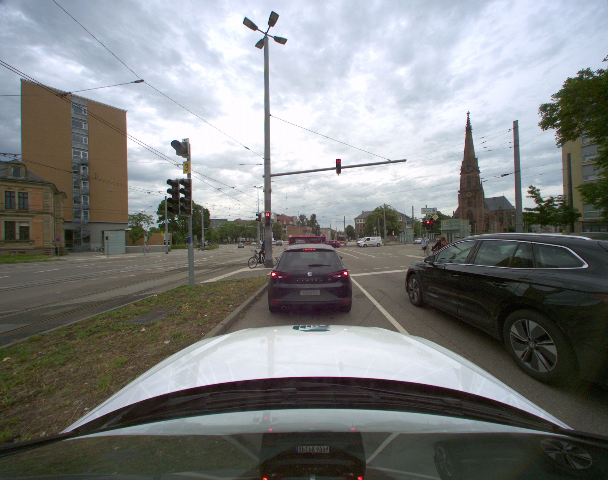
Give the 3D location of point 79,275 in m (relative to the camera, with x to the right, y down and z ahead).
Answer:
(-12.68, 2.05, 12.61)

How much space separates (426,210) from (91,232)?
74.9 metres

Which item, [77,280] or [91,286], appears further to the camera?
[77,280]

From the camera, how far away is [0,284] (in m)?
10.3

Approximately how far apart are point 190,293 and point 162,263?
16.0 m

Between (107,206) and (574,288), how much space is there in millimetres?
79581

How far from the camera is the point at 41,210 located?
109 feet

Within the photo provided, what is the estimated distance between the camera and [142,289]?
8.03 meters

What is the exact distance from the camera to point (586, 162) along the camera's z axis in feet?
106

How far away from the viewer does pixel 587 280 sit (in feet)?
7.00

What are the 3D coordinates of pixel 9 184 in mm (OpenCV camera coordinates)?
(-40982, -7291, 31216)

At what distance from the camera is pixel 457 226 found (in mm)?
35066

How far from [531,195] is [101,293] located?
31.0 meters

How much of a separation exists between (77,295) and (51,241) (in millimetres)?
40744

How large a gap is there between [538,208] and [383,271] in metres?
19.3

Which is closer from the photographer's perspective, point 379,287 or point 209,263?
point 379,287

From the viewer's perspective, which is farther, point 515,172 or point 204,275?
point 515,172

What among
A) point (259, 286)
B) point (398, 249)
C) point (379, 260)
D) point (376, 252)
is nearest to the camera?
point (259, 286)

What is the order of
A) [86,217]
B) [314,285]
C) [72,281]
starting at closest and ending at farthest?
[314,285] < [72,281] < [86,217]

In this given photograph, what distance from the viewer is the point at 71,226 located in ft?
180

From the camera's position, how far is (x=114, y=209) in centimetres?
6018

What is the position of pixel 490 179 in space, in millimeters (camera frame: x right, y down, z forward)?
(15243, -4899, 19057)

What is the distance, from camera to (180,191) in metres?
7.00
